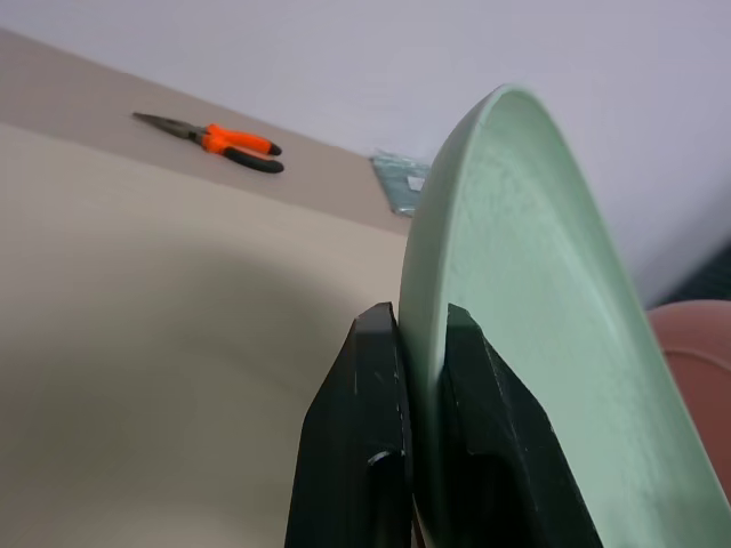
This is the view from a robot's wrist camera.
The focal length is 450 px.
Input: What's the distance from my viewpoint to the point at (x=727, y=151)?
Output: about 84.7 centimeters
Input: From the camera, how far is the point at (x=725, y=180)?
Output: about 89.3 centimeters
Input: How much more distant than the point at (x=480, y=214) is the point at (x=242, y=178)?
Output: about 32.5 centimeters
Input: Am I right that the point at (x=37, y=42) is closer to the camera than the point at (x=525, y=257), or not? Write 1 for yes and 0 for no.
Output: 0
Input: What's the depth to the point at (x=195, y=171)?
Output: about 44.2 centimeters
